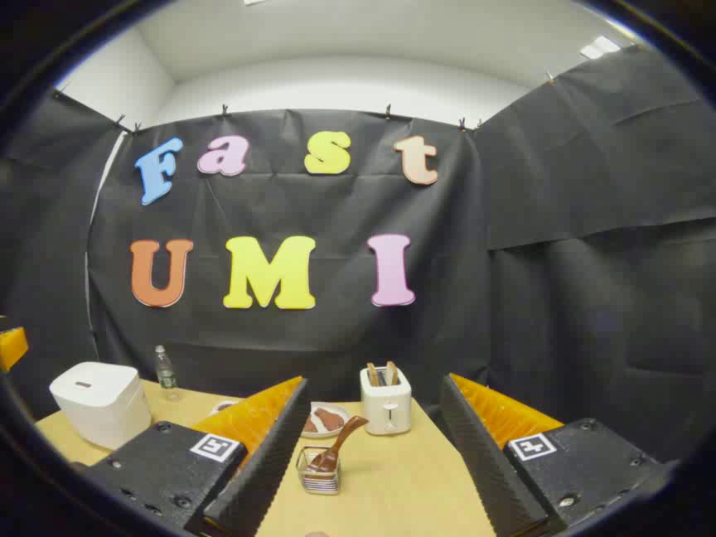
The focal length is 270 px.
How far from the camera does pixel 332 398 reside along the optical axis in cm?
92.5

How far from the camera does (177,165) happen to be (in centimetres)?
91.3

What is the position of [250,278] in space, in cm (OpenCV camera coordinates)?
(-41.1, 3.9, 95.9)

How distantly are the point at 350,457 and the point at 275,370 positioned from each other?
523 mm

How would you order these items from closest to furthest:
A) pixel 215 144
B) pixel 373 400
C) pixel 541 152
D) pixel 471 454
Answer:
pixel 471 454 < pixel 373 400 < pixel 541 152 < pixel 215 144

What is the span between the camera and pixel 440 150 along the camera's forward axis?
3.773 ft

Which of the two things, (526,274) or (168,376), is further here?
(526,274)

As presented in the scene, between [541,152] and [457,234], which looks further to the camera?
[457,234]

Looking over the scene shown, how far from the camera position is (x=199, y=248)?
929 millimetres

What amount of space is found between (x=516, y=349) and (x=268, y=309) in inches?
38.21

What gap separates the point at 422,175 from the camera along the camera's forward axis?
110.8 cm

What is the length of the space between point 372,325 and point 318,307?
0.217 meters

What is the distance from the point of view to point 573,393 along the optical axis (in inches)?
21.53

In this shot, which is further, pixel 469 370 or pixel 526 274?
pixel 469 370

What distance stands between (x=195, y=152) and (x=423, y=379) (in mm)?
1512

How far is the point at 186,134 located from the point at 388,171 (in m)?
1.015

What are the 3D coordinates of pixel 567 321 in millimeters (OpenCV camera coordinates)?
(667, 186, 641)

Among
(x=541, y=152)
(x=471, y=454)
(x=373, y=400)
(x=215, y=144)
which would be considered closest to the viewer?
(x=471, y=454)

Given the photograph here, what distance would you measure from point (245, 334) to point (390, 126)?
4.135 feet

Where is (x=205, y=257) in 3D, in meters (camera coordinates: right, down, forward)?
(-0.605, -0.055, 0.934)

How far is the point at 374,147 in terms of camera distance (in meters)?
1.120

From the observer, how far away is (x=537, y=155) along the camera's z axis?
77.8 centimetres

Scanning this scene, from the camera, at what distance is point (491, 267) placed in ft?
3.401
